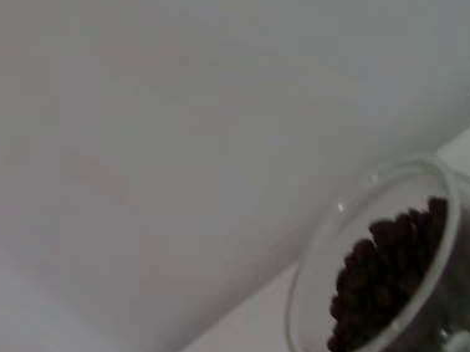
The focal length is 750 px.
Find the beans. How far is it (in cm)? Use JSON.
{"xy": [388, 271], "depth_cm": 27.0}
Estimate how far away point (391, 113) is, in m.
0.43
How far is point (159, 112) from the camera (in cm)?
45.6
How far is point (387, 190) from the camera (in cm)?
28.1
